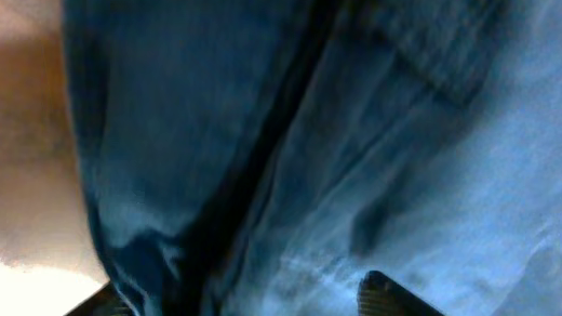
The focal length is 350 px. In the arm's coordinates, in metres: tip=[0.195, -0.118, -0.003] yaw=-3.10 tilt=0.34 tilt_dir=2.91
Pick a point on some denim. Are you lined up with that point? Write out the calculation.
Denim: pixel (249, 187)
Spot straight below the gripper: (240, 276)
Gap right in the image ≈ 0.002 m
Gap up in the image ≈ 0.029 m
Image right, in the arm's axes = (cos(yaw), sin(yaw)) = (cos(-3.10), sin(-3.10)) = (-0.999, -0.042)
Image up, in the arm's axes = (-sin(yaw), cos(yaw)) = (0.042, -0.999)
Move = gap right · image right + gap up · image up = 0.002 · (-0.999, -0.042) + 0.029 · (0.042, -0.999) = (-0.001, -0.029) m
Goal = tip + move = (0.195, -0.118) + (-0.001, -0.029) = (0.194, -0.147) m
Distance to move = √((-0.001)² + (-0.029)²) = 0.029 m
Lined up (within 0.02 m)? 0.029 ≥ 0.02, so no
